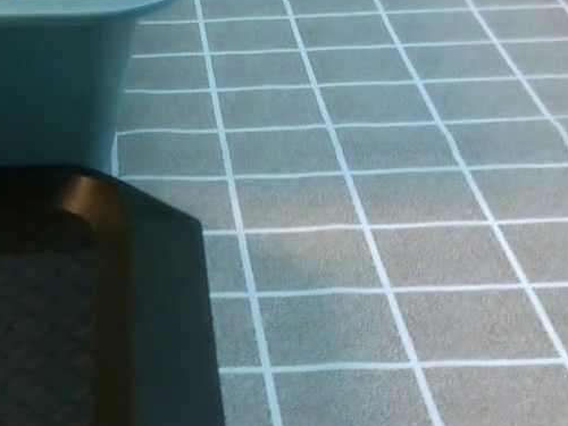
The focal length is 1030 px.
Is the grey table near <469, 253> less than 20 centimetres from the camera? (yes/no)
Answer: No
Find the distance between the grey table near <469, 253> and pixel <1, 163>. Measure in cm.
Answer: 17.6 centimetres
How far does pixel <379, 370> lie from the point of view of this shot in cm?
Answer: 31.3 centimetres
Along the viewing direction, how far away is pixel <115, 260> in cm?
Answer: 33.8 centimetres
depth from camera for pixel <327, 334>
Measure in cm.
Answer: 32.5 centimetres
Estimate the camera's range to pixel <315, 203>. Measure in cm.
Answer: 38.4 centimetres
